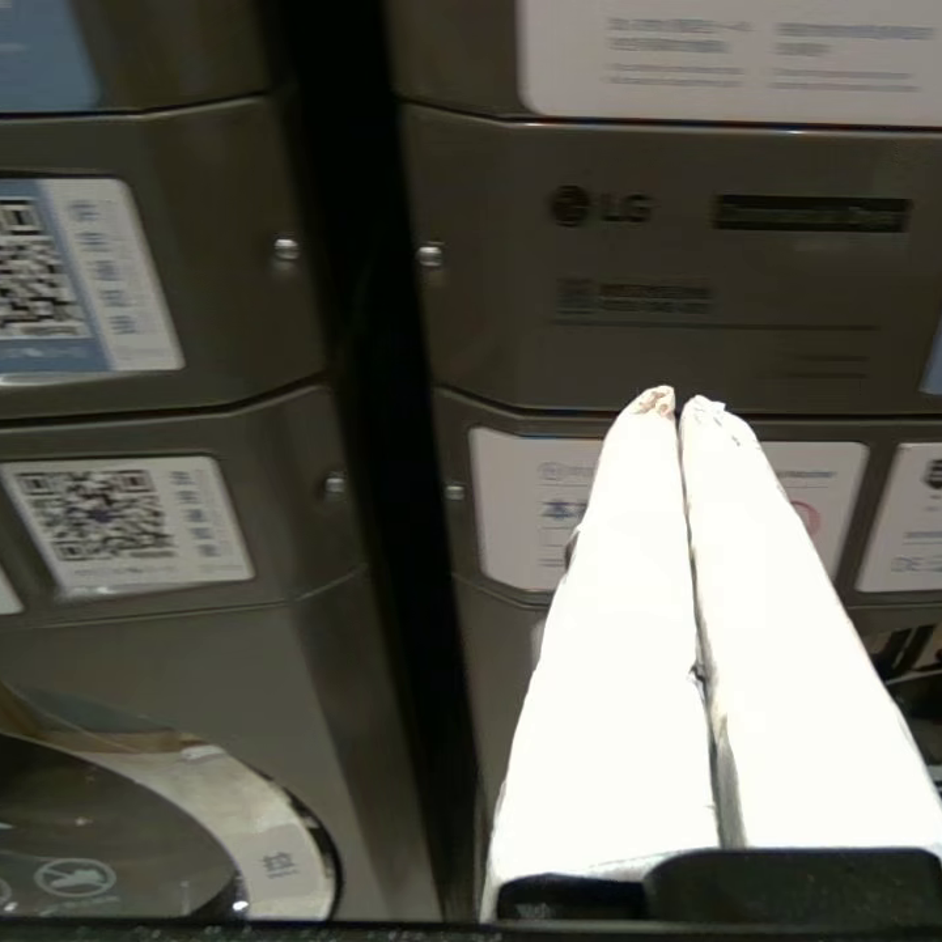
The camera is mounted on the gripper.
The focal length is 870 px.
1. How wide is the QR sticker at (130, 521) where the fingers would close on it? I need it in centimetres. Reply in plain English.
10.0 cm wide.
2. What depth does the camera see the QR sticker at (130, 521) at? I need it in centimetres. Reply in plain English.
Maybe 43.1 cm.
